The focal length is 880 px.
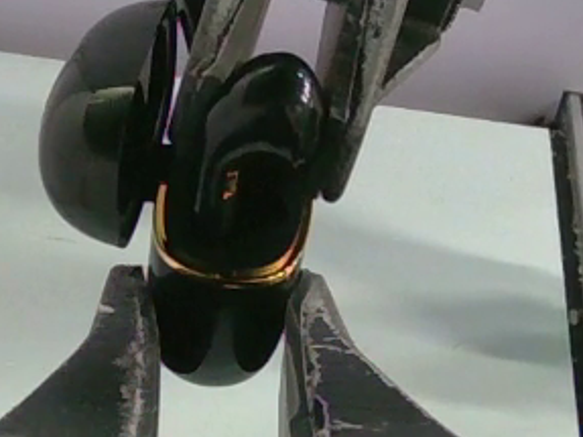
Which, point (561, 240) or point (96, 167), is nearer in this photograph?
point (96, 167)

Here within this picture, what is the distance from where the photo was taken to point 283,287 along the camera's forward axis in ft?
0.406

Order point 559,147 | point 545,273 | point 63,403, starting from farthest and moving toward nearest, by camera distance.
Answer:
point 559,147 > point 545,273 > point 63,403

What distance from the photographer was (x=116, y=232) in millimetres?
118

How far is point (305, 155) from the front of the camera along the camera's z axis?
0.112 meters

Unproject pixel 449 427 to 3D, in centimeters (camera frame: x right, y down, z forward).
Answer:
(10.2, 13.6, 58.2)

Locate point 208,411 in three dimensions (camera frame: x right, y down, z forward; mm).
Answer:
(-8, 19, 88)

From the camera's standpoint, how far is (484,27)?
83.9 cm

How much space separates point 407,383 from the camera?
0.605 m

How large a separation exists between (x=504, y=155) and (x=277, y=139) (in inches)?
28.26

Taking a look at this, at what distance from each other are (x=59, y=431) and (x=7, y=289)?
1.938 ft

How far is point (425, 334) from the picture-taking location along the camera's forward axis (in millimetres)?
639

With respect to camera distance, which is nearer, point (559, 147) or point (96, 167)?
point (96, 167)

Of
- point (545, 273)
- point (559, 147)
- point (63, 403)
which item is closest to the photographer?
point (63, 403)

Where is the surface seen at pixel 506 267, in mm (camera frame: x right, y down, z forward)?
(166, 37, 694)

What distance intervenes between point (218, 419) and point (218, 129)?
0.037 m

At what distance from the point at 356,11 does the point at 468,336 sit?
549 millimetres

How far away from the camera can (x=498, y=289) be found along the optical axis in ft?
2.219

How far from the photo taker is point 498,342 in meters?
0.638

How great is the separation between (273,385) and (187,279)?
3.0 centimetres

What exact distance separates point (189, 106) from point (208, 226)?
1.6 centimetres

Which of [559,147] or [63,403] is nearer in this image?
[63,403]

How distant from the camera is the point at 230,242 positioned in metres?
0.118
